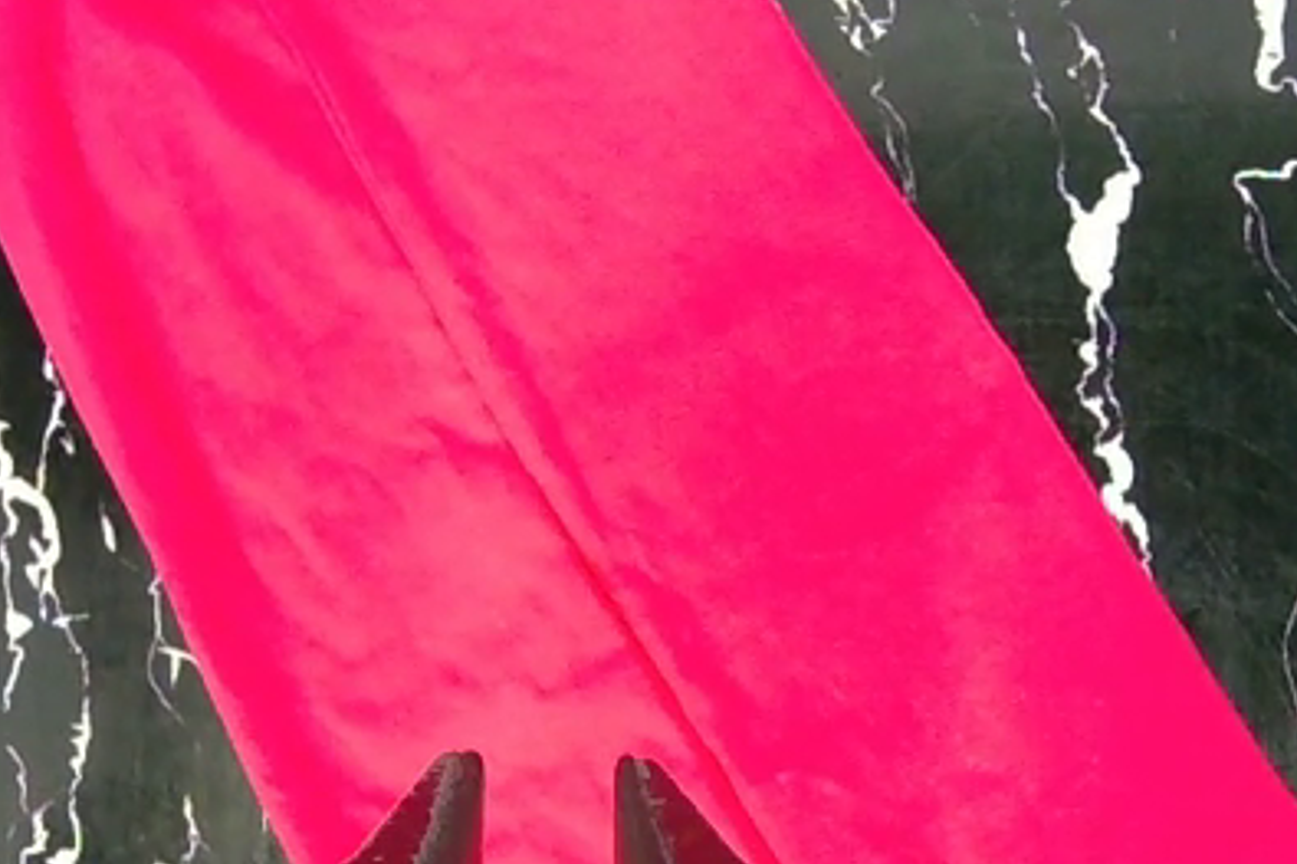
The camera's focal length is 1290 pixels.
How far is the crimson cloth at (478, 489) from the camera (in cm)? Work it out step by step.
Physical size: about 21.2 cm
Endpoints: (192, 640), (933, 250)
Size in pixels = sqrt((933 - 192)^2 + (640 - 250)^2) = 837 px
Depth = focal length * physical size / size in pixels = 1290 * 21.2 / 837 = 32.7 cm
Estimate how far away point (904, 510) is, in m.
0.302
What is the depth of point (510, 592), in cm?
32.6
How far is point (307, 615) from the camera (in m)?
0.338
